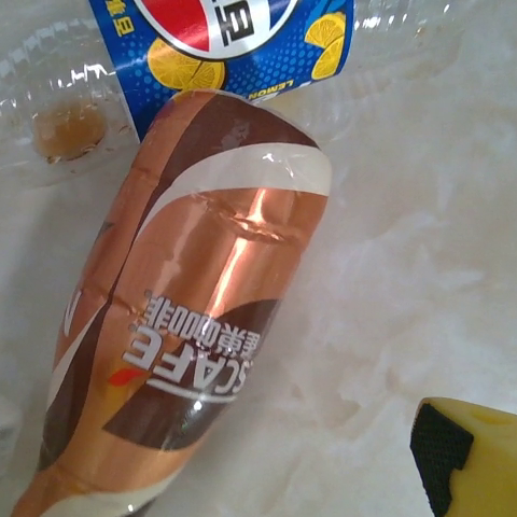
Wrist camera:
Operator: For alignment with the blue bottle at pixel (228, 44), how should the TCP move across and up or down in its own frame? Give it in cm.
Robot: Move the gripper 0.7cm to the right and 7.5cm up.
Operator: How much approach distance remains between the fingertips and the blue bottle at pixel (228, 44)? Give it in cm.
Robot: Something like 7.4cm.
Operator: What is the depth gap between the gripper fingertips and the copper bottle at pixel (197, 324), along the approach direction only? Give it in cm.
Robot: Estimated 1.8cm.
